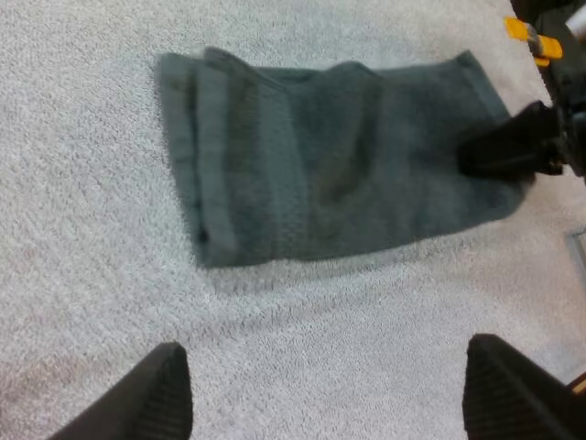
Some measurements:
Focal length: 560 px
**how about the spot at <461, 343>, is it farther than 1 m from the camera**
no

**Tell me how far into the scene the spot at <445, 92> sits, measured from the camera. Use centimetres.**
about 49.0 cm

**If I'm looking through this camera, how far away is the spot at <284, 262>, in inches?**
about 13.7 in

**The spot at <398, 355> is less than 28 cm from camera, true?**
no

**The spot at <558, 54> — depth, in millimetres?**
about 698 mm

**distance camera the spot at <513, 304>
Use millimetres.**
about 474 mm

